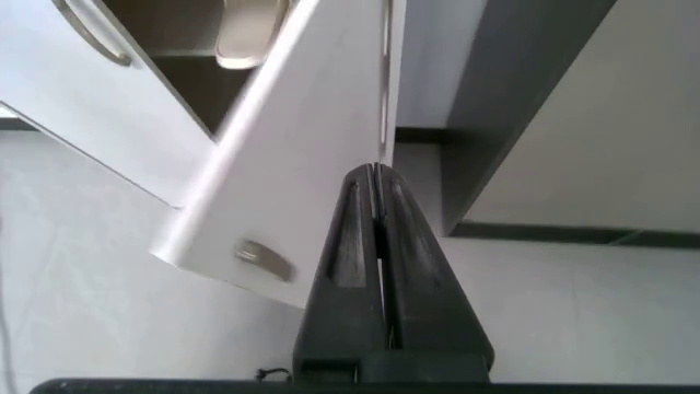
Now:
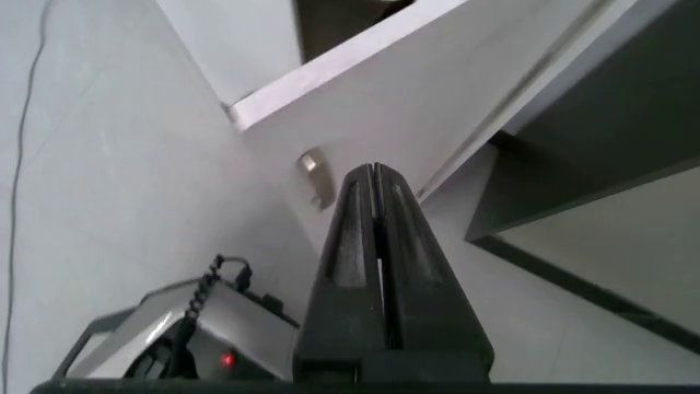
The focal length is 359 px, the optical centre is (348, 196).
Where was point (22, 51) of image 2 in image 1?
out of view
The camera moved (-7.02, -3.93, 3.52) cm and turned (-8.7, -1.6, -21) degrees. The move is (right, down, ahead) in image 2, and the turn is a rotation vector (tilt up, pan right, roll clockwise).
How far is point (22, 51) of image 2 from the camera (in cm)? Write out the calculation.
Match in image 1: out of view, so can't triangulate
Estimated depth ≈ 105.6 cm
